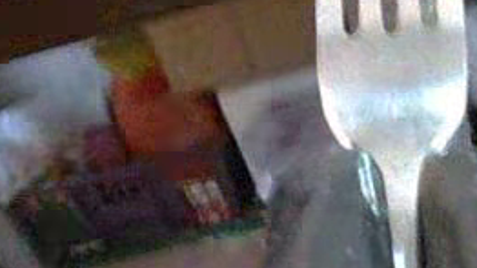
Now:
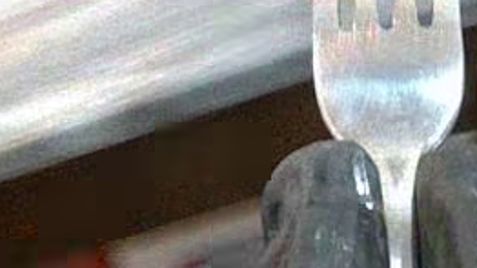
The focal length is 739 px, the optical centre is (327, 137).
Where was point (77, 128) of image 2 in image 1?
out of view
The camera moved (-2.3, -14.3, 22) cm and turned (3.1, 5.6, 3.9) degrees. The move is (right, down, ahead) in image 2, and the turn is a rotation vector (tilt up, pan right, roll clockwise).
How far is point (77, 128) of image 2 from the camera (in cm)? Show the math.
Match in image 1: out of view, so can't triangulate
Depth by eye: about 34.0 cm
